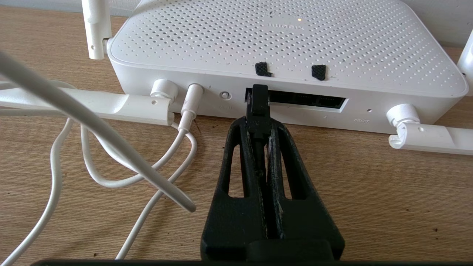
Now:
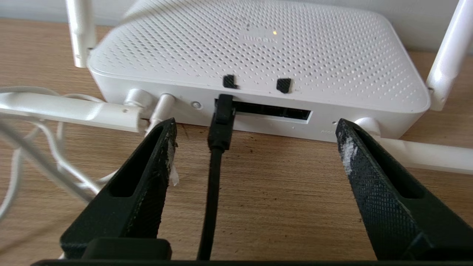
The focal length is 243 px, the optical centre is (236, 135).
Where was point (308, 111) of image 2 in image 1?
[342, 99]
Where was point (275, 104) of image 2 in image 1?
[312, 92]
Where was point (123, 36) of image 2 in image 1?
[142, 25]
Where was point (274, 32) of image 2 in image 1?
[298, 19]
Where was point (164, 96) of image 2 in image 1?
[193, 86]
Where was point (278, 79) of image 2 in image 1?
[313, 66]
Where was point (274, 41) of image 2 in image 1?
[301, 28]
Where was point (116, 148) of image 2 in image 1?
[140, 144]
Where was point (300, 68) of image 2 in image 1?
[333, 54]
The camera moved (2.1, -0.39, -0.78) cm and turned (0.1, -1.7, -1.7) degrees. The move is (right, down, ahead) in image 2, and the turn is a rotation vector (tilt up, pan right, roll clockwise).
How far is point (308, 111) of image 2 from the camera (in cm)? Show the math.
In image 1: (342, 99)
Lens distortion: small
With the camera's turn undone = (342, 99) rotated by (-0.1, 1.7, 1.7) degrees = (352, 102)
Disparity in x = 352 - 308 = 44 px
Pixels from centre = 352 - 236 = 116 px
Depth = (focal length * move right - pixels from centre * move ahead) / disparity = (243 * 2.1 - 116 * (-0.78)) / 44 = (510.3 - (-90.48)) / 44 = 600.78 / 44 = 13.7 cm
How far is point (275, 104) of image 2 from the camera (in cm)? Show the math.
In image 1: (312, 92)
Lens distortion: small
With the camera's turn undone = (312, 92) rotated by (-0.1, 1.7, 1.7) degrees = (321, 94)
Disparity in x = 321 - 275 = 46 px
Pixels from centre = 321 - 236 = 85 px
Depth = (focal length * move right - pixels from centre * move ahead) / disparity = (243 * 2.1 - 85 * (-0.78)) / 46 = (510.3 - (-66.3)) / 46 = 576.6 / 46 = 12.5 cm
